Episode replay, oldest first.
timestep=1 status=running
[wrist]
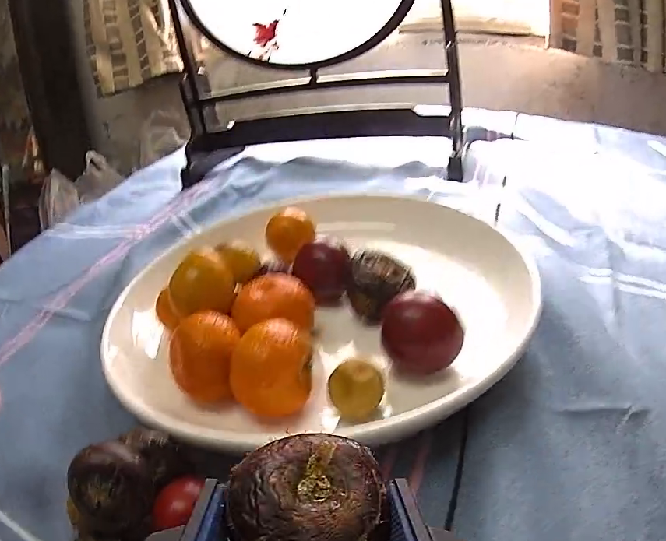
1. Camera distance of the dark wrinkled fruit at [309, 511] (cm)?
Close to 10.2 centimetres.
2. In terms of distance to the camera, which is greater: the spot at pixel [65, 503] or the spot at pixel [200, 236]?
I think the spot at pixel [200, 236].
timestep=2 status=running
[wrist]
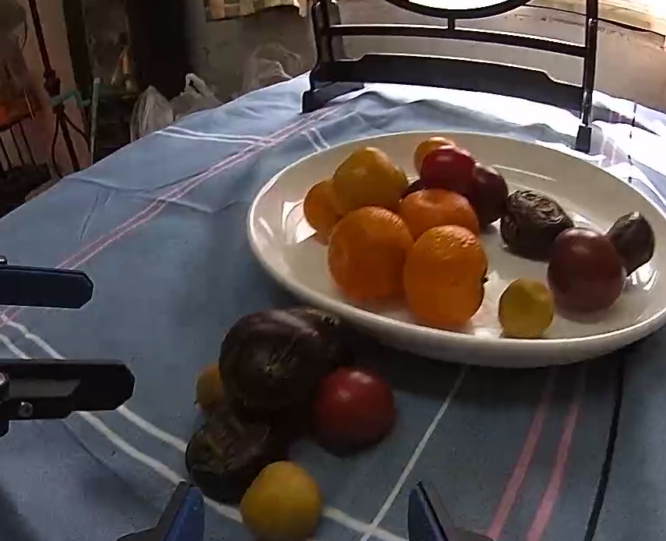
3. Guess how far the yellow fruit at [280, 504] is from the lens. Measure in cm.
Roughly 13.2 centimetres.
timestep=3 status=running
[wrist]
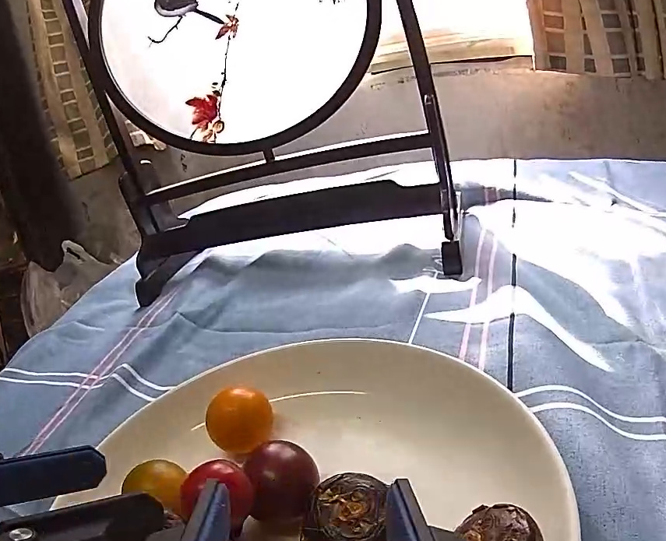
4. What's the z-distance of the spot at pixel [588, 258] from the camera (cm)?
37.4 centimetres, roughly.
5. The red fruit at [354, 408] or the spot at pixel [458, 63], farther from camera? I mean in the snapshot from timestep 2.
The spot at pixel [458, 63] is farther.
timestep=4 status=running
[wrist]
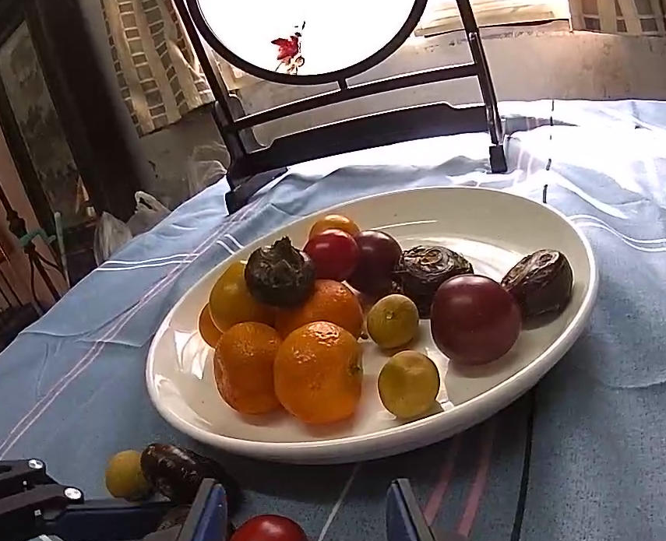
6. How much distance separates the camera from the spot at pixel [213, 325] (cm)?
That's 27.6 centimetres.
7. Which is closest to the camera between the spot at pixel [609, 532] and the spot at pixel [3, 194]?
That's the spot at pixel [609, 532].
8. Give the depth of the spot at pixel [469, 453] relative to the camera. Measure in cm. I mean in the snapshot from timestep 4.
Roughly 17.6 centimetres.
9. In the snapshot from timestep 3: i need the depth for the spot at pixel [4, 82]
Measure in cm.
About 126.9 centimetres from the camera.
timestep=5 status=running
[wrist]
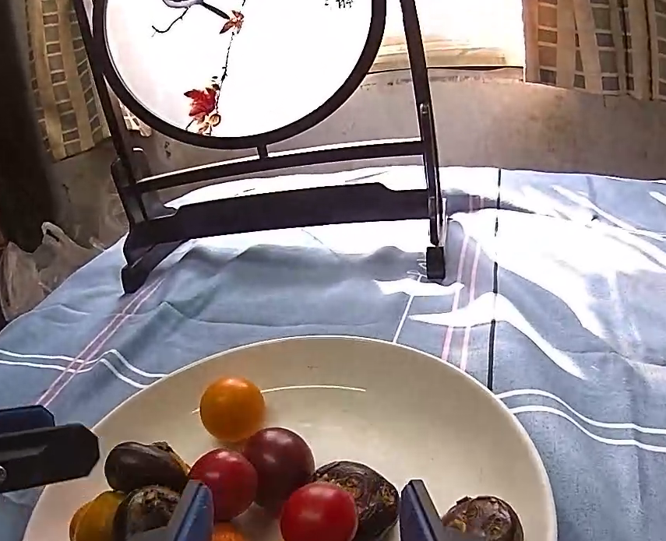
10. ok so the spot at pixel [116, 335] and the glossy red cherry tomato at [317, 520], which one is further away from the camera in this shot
Farther: the spot at pixel [116, 335]
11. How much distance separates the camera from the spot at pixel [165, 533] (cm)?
It's 8.5 centimetres away.
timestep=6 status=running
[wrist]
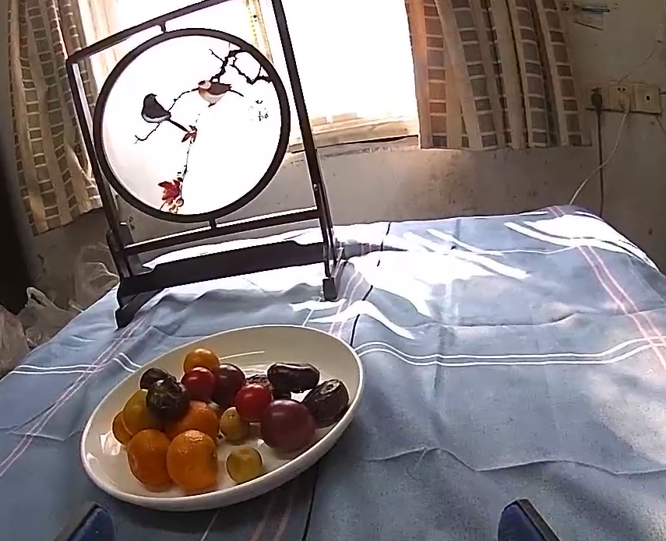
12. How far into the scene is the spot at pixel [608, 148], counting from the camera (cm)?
Depth: 116.3 centimetres.
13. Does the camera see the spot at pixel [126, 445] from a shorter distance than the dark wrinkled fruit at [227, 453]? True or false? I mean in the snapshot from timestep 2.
false
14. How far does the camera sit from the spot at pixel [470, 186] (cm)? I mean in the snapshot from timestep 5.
Roughly 59.3 centimetres from the viewpoint.
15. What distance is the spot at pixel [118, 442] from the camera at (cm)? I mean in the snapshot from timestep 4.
It's about 24.8 centimetres away.
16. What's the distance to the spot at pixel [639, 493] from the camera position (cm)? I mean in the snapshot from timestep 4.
Maybe 12.9 centimetres.
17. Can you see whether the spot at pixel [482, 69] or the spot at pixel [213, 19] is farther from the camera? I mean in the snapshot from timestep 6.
The spot at pixel [482, 69], it's more distant.
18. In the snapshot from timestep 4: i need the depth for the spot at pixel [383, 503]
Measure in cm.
It's about 16.7 centimetres away.
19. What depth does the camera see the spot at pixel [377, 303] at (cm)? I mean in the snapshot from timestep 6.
About 60.3 centimetres.
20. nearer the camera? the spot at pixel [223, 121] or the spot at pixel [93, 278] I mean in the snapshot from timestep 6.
Going with the spot at pixel [223, 121].
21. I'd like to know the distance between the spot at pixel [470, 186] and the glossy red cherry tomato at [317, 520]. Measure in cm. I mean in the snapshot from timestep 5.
51.5 centimetres
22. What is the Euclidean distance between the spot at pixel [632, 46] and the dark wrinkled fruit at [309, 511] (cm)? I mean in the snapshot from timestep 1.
Best guess: 109.9 centimetres.
